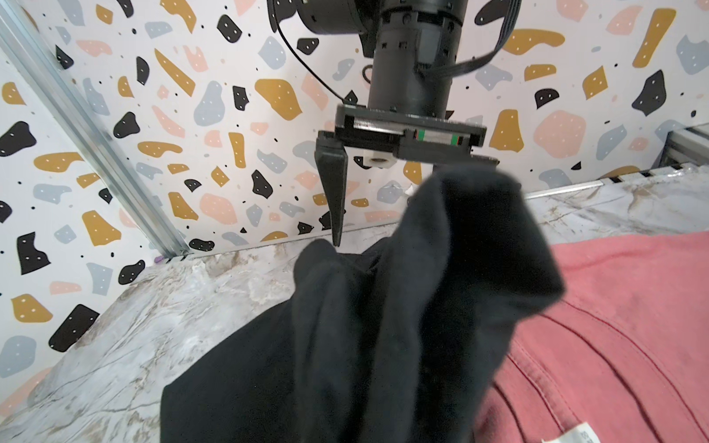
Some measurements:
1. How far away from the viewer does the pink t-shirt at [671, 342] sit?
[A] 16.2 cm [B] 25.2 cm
[A] 16.2 cm
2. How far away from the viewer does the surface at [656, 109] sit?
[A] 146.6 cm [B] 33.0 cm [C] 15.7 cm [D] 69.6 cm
[B] 33.0 cm
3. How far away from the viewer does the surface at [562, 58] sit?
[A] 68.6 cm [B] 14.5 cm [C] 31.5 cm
[C] 31.5 cm
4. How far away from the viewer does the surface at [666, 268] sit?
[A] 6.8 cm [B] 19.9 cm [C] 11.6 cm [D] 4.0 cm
[B] 19.9 cm
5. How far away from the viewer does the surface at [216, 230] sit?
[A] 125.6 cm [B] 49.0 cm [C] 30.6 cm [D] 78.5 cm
[B] 49.0 cm
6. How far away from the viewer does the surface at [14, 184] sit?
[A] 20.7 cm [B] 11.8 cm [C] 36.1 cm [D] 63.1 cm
[C] 36.1 cm
